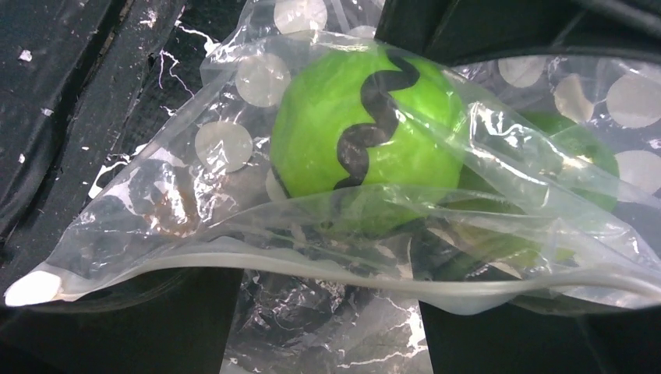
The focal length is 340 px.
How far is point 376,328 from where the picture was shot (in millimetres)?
186

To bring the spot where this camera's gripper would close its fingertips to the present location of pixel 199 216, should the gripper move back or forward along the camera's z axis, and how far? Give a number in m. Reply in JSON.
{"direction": "forward", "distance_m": 0.026}

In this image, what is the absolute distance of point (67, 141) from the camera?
0.576 ft

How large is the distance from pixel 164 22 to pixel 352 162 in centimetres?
14.4

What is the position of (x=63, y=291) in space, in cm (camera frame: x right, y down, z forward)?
(-13.5, 5.1, 16.8)

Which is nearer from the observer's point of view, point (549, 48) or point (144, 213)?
point (549, 48)

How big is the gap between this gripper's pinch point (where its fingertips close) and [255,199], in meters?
0.043

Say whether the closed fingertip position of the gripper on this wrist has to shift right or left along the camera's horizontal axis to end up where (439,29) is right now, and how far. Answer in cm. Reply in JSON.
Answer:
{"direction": "right", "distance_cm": 5.0}

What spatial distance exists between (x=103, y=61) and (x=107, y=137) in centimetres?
4.1

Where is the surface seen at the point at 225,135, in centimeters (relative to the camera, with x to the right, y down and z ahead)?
(-5.4, -2.8, 17.3)

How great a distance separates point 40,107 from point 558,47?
0.774ft

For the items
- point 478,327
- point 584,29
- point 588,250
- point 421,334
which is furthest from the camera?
point 421,334

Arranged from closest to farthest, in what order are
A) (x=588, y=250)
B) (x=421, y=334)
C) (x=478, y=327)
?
(x=478, y=327) < (x=588, y=250) < (x=421, y=334)

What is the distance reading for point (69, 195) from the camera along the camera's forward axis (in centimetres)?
17.4

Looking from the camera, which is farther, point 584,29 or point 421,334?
point 421,334

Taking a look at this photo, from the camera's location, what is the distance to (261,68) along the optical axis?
165 mm

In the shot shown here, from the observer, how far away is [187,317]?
9.0 centimetres

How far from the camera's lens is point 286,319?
18.1 centimetres

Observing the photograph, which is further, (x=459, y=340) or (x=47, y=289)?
(x=47, y=289)

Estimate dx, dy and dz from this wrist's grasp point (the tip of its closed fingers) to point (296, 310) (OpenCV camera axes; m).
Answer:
(-0.011, 0.047, 0.033)

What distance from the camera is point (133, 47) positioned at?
0.179 m

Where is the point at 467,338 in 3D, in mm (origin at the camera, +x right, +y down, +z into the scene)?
(35, 39, 87)

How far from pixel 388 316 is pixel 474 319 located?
111 mm

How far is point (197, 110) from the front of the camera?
17.4 centimetres

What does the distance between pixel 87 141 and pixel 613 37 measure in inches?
9.05

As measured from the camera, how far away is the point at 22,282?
0.564 ft

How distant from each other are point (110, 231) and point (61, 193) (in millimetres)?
32
